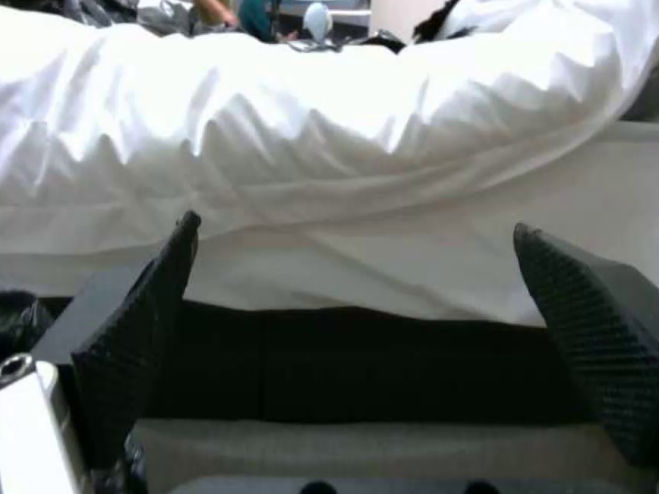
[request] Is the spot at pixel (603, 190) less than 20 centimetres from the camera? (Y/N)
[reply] N.
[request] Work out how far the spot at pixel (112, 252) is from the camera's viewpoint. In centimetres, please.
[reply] 35.9
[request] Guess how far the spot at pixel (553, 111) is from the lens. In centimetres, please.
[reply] 38.0
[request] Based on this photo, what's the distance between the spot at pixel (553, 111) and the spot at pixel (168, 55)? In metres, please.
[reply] 0.394
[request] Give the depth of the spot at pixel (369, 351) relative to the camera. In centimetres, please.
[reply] 45.6
